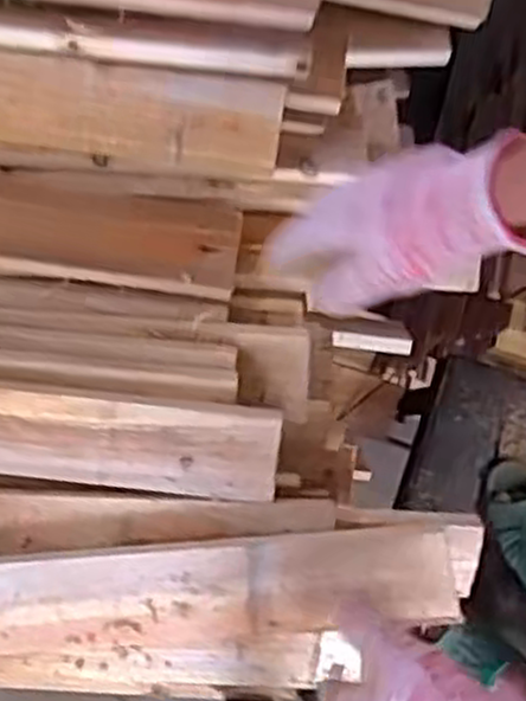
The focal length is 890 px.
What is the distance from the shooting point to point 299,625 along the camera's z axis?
669 millimetres

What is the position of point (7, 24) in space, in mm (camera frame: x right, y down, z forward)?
(-192, -246, 637)

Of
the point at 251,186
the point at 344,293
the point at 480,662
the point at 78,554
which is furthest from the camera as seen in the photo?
the point at 480,662

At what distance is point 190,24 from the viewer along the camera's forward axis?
662 mm

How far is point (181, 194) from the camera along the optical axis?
713mm

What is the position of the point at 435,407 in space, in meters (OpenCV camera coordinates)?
(0.195, 0.065, 1.060)

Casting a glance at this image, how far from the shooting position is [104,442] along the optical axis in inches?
25.31

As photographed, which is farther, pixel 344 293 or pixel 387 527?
pixel 387 527

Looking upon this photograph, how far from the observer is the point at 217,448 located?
0.645 meters

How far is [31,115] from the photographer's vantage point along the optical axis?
0.672 metres

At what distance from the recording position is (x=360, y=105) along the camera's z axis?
2.466 ft

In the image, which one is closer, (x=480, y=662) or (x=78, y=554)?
(x=78, y=554)

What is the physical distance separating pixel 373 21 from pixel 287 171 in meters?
0.146

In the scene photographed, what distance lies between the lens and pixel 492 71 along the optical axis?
1.495m

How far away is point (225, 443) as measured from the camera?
0.644m

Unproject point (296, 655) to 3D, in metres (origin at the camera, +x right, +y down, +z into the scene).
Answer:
(0.023, 0.228, 0.689)

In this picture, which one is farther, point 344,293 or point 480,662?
point 480,662

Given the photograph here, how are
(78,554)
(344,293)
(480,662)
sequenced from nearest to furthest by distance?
(344,293)
(78,554)
(480,662)

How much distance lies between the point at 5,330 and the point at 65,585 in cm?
19.1

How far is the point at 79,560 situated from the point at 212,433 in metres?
0.133

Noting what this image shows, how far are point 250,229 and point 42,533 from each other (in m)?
0.289

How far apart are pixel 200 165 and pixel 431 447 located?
19.66 inches

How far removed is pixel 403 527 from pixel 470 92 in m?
1.117
